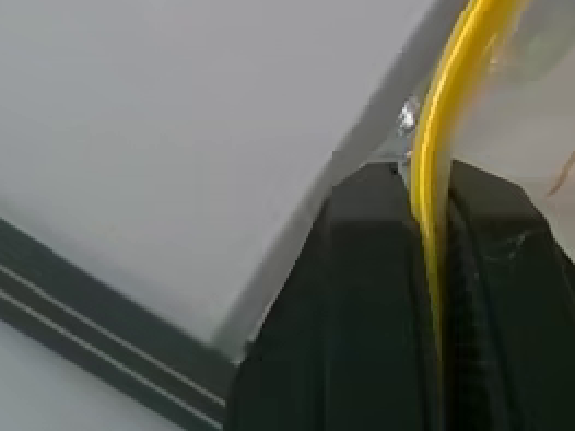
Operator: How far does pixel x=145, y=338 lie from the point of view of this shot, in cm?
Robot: 68.7
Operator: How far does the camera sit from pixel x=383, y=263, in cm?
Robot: 7.2
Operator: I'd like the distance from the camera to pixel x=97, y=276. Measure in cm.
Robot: 69.6
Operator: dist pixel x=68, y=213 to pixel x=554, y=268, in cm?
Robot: 64.2
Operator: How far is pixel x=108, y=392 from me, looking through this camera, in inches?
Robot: 27.2
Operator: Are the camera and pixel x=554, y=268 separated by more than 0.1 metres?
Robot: nope
